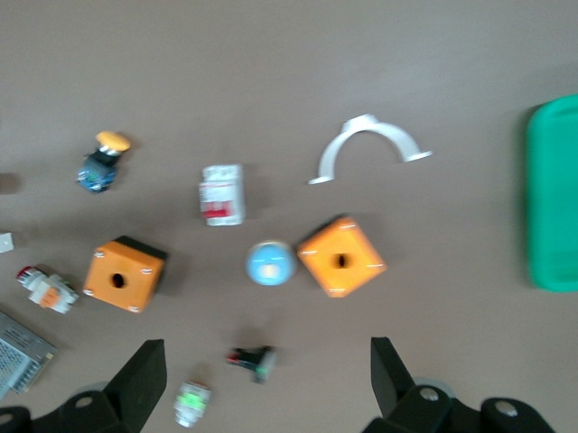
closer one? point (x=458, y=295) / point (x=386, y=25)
Point (x=386, y=25)
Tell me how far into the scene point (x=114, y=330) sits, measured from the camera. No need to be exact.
554 mm
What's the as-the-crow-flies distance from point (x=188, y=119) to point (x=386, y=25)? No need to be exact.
285 mm
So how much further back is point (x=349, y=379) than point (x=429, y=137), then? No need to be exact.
90 mm
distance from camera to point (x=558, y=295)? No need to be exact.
512 mm
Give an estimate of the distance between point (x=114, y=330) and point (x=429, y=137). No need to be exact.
557 mm
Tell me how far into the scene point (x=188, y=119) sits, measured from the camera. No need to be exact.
474 mm
